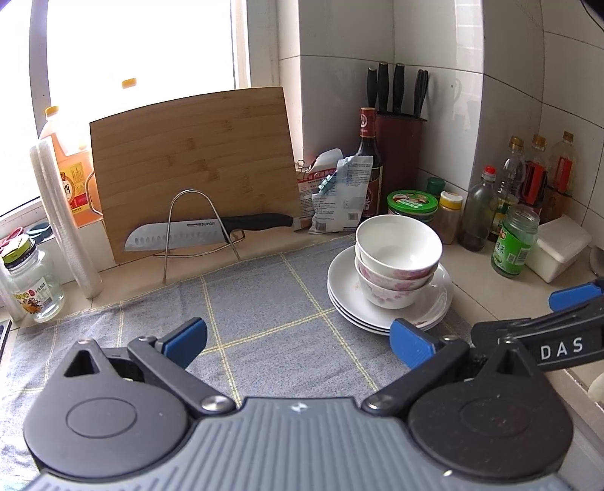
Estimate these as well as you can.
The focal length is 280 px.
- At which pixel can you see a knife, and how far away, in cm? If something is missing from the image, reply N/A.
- (x=204, y=230), 44.5 cm
